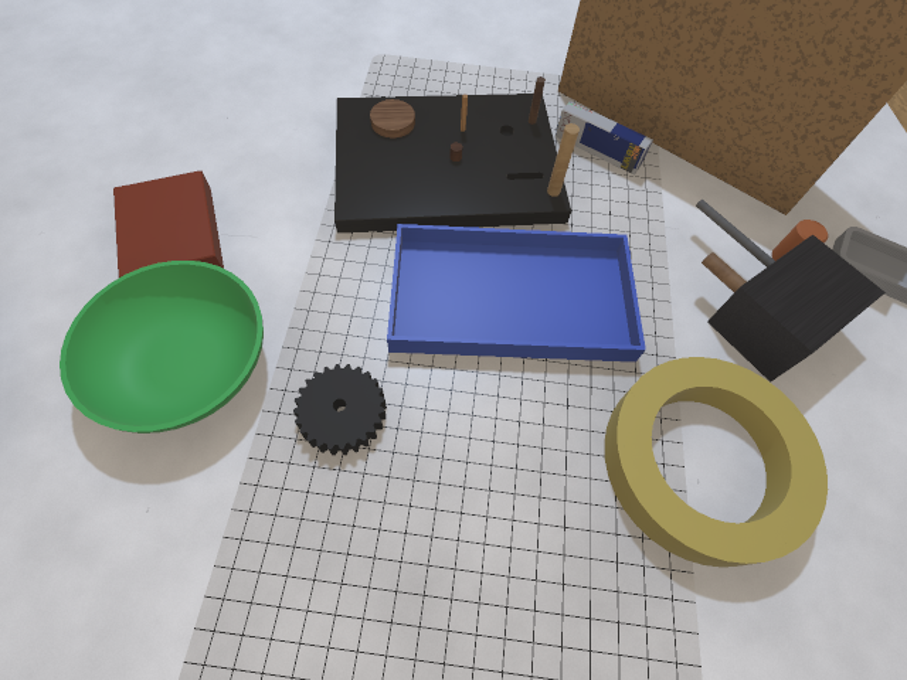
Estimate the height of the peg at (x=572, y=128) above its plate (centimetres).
6
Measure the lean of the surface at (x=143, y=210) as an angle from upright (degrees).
90
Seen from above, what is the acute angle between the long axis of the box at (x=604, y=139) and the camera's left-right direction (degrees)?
34
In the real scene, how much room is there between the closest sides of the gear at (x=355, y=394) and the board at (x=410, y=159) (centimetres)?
11
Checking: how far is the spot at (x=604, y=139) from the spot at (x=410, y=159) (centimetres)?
15
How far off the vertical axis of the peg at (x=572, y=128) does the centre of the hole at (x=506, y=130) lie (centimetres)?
7
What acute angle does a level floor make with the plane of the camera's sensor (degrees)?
28
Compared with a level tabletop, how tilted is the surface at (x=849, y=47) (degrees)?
90
